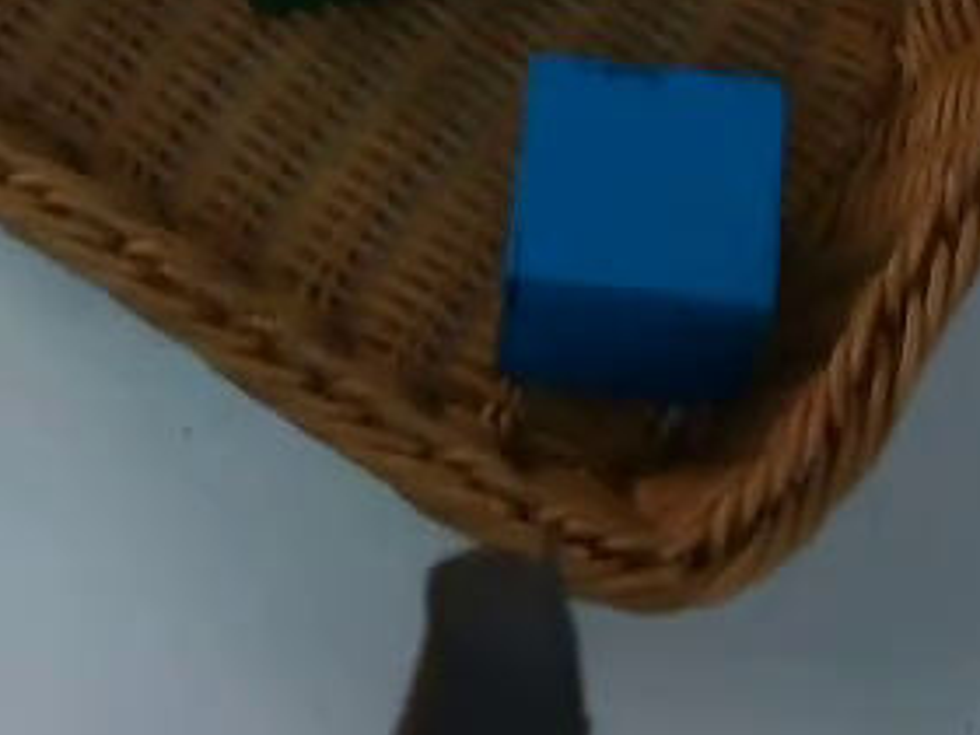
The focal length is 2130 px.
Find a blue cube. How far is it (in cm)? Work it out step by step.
Pixel: (649, 194)
Opposite edges: (627, 397), (664, 71)
Size in pixels = sqrt((664 - 627)^2 + (397 - 71)^2) = 328 px
True size ≈ 6.7 cm
Depth = focal length * true size / size in pixels = 2130 * 6.7 / 328 = 43.5 cm
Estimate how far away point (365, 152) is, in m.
0.465
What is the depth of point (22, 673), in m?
0.424
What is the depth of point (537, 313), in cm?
40.4
